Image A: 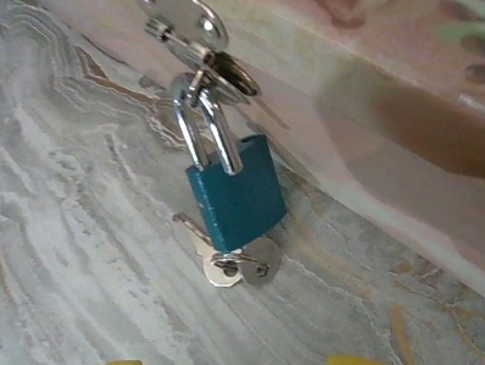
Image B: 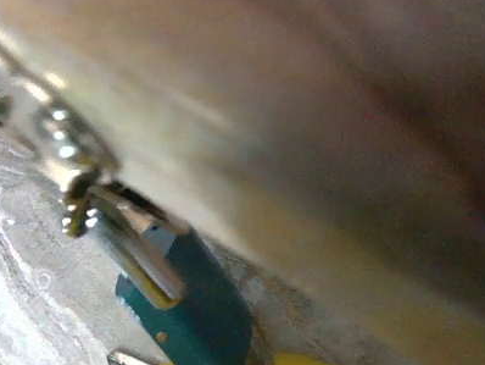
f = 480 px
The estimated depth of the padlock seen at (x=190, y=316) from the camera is 7.4 cm.
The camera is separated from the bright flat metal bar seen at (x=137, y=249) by 6.7 cm.
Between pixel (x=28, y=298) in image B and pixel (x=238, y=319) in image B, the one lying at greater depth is pixel (x=28, y=298) in image B.
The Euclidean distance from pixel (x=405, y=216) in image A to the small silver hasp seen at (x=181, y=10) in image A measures 6.7 cm.
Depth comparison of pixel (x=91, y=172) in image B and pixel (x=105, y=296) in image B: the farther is pixel (x=105, y=296) in image B.
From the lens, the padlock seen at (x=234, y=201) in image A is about 12.4 cm away.
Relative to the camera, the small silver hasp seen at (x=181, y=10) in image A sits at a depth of 8.3 cm.
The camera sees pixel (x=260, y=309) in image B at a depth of 10.0 cm.
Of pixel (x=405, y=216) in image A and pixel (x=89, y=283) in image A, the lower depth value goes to pixel (x=405, y=216) in image A.
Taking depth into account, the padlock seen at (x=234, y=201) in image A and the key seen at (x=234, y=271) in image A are 2.7 cm apart.
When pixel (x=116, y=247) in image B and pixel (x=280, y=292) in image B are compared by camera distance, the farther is pixel (x=280, y=292) in image B.
